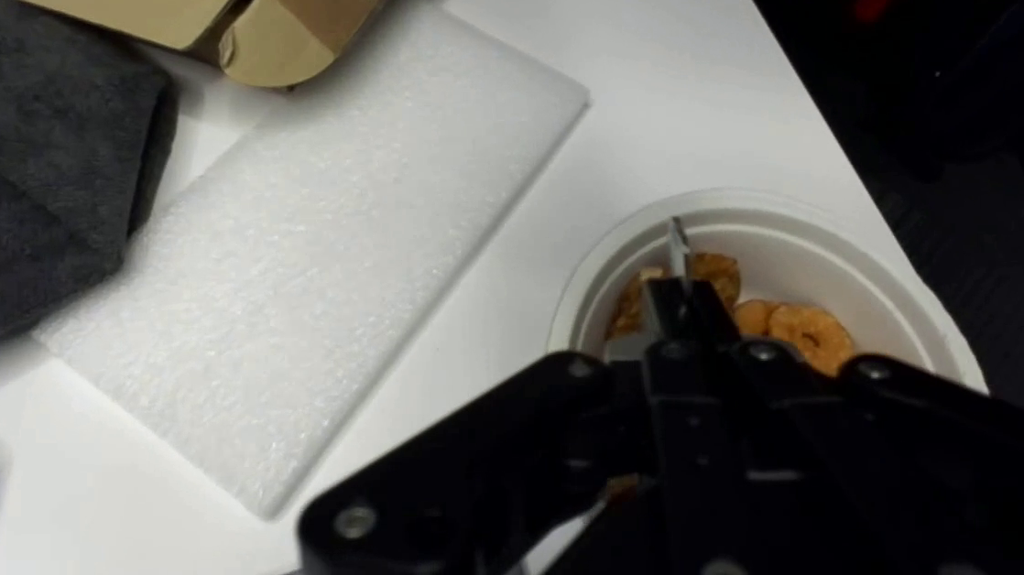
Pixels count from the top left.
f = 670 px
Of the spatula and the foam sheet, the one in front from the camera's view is the spatula.
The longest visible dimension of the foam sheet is 9.1in.
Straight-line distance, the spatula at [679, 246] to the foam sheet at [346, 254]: 5.6in.
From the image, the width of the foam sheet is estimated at 4.5in.
